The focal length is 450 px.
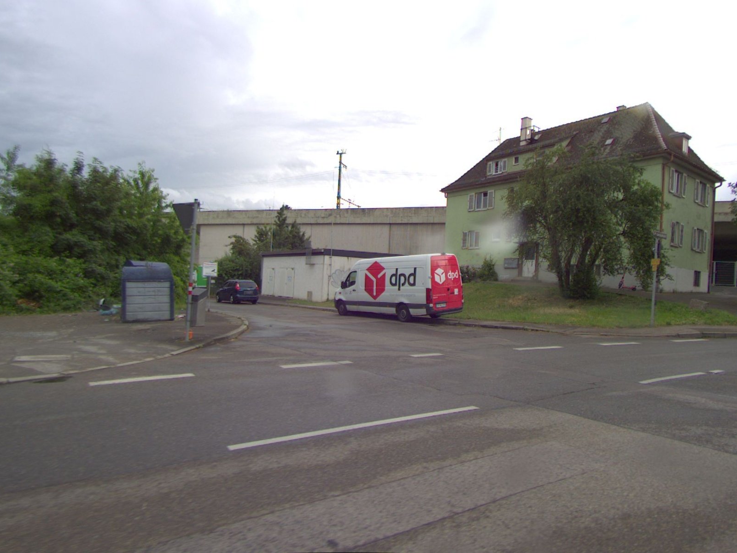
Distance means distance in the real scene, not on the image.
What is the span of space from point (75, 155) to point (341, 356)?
681 inches

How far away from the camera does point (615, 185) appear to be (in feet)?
76.6

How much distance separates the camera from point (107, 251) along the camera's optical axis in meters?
20.6

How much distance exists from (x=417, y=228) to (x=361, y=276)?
3284cm

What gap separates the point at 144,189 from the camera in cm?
2343

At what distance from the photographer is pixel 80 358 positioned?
7680 mm

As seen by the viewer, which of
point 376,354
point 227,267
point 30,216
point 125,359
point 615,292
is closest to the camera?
point 125,359

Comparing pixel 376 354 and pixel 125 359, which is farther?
pixel 376 354

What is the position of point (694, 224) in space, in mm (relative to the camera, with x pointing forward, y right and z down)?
(30104, 20887, -3202)

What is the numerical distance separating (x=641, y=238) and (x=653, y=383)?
15.5 metres

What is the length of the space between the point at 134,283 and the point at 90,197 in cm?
879

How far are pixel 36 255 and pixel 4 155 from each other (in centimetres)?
1224

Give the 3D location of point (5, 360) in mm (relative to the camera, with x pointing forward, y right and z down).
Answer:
(7118, -5909, 1308)

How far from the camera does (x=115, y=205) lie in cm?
2034

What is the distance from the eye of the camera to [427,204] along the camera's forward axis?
169 feet

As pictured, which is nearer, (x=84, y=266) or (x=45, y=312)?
(x=45, y=312)

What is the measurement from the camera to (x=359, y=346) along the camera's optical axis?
10.2m

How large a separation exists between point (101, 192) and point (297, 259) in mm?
15627

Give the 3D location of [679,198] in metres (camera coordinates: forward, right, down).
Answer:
(28.38, 18.77, -4.54)

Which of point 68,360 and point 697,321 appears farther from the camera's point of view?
point 697,321

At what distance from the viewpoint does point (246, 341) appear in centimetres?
1066

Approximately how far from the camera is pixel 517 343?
1155cm

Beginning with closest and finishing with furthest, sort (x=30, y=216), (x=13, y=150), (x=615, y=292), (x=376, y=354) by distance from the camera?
1. (x=376, y=354)
2. (x=30, y=216)
3. (x=615, y=292)
4. (x=13, y=150)
